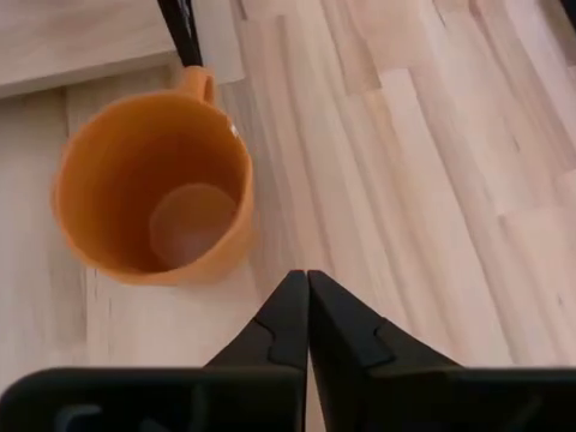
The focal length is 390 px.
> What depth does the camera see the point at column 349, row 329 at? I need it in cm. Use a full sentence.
The depth of the point at column 349, row 329 is 7.1 cm.
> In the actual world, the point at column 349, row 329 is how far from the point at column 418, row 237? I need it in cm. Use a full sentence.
The distance of the point at column 349, row 329 from the point at column 418, row 237 is about 20.1 cm.
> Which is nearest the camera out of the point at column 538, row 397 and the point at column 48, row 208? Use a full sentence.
Of the point at column 538, row 397 and the point at column 48, row 208, nearest the camera position is the point at column 538, row 397.
